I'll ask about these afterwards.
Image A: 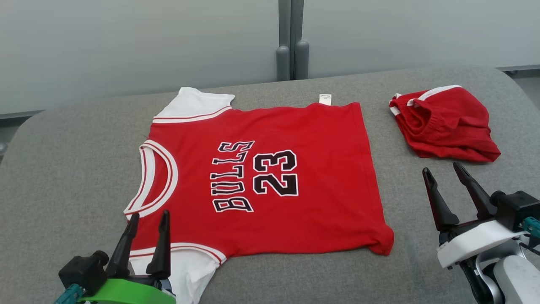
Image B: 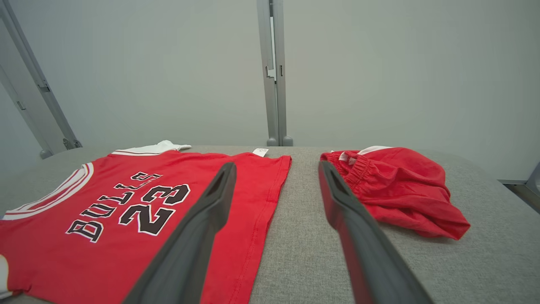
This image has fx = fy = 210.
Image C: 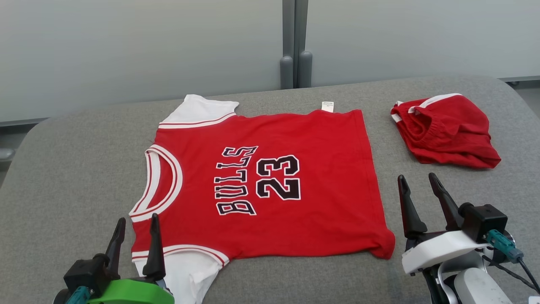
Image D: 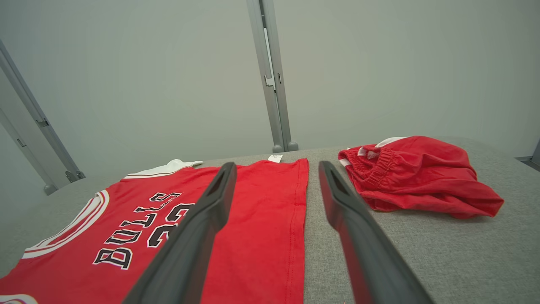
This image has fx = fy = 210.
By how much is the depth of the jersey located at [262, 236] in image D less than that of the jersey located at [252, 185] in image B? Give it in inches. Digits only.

3

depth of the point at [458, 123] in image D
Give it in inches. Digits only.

24

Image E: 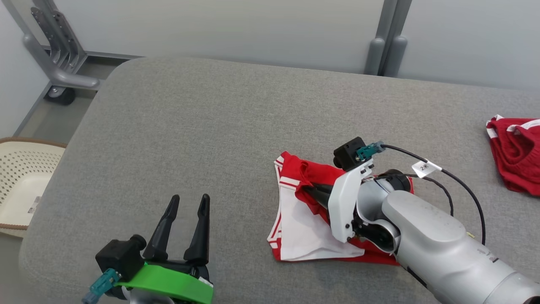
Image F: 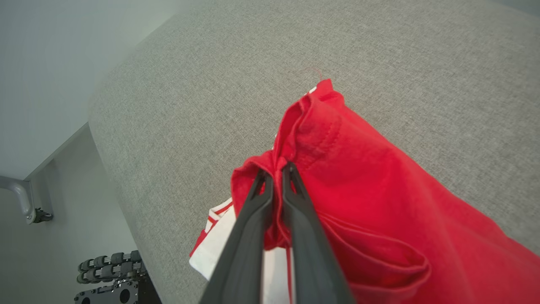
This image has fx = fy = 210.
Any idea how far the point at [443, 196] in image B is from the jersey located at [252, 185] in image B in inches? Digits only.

9

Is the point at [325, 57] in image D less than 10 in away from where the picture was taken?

No.

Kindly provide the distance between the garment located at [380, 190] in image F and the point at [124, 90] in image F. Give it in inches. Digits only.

13

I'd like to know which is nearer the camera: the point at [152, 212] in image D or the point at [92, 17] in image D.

point at [152, 212] in image D

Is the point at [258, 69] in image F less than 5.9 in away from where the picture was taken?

No.

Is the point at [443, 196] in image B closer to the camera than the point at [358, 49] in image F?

No.

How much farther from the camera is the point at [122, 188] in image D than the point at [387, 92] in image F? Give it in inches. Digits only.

9

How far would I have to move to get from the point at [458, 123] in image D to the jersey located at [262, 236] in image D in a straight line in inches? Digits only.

29

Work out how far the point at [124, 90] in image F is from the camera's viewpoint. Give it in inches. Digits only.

11

